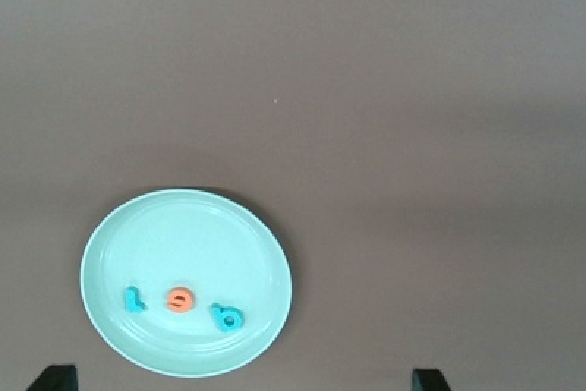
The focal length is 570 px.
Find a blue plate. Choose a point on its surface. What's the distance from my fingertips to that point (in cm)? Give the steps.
Where the fingertips would meet: pixel (250, 381), depth: about 16.4 cm
Blue plate: pixel (172, 246), depth: about 54.1 cm
Ahead = object depth - fingertip depth = 54.1 - 16.4 = 37.7 cm
Right of the fingertips: about -9.9 cm
Down from the fingertips: about 0.9 cm
Distance = sqrt(ahead^2 + right^2 + down^2) = sqrt(37.7^2 + (-9.9)^2 + 0.9^2) = 39.0 cm
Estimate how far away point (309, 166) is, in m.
0.52
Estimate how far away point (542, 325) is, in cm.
56.1
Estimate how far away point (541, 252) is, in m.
0.54
